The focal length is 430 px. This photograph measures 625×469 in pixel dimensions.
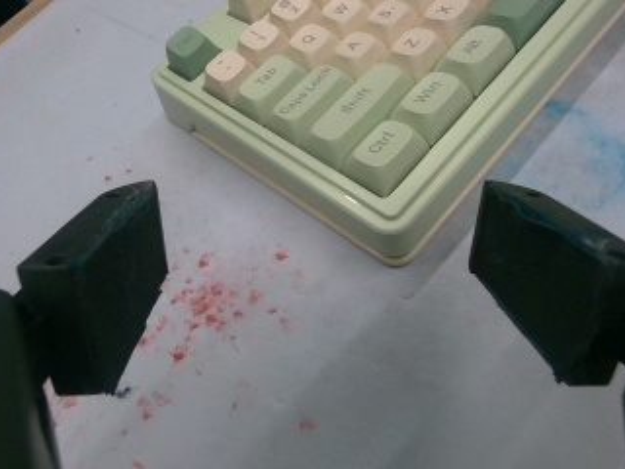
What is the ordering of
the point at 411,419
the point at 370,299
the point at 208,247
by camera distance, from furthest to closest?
the point at 208,247 > the point at 370,299 > the point at 411,419

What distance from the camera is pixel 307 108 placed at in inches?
5.75

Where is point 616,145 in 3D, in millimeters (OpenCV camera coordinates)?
(98, -29, 140)

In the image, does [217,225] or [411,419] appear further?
[217,225]

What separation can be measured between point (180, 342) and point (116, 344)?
7.4cm

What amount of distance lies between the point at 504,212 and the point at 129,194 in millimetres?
81

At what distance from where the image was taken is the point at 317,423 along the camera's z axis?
0.124m

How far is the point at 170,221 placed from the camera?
0.592 ft

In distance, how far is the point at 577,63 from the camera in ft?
0.512

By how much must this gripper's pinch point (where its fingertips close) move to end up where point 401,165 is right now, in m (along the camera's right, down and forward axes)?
(0.026, -0.016, 0.022)

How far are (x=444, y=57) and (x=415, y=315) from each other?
0.085 m

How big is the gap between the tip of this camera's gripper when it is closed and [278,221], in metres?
0.058

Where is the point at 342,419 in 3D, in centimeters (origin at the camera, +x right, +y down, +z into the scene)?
(0.9, 5.3, 12.2)

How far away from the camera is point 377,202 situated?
129 mm

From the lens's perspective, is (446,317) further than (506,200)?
Yes

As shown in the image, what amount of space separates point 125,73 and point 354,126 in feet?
0.598

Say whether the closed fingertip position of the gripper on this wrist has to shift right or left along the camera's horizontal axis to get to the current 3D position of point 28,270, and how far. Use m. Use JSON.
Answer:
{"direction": "left", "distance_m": 0.047}

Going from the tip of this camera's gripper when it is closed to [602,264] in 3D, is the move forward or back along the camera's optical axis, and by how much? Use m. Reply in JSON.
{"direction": "back", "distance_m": 0.038}

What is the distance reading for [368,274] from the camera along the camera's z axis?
143mm

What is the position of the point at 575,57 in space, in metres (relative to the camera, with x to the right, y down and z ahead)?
(0.093, -0.063, 0.152)

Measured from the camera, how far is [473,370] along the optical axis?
119 millimetres

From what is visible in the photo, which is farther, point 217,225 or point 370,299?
point 217,225

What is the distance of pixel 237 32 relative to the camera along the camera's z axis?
0.608 ft

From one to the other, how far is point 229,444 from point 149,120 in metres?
0.167

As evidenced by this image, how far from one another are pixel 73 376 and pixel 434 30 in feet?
0.492

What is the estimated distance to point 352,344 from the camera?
132 millimetres

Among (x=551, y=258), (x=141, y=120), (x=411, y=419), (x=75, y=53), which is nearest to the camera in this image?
(x=551, y=258)
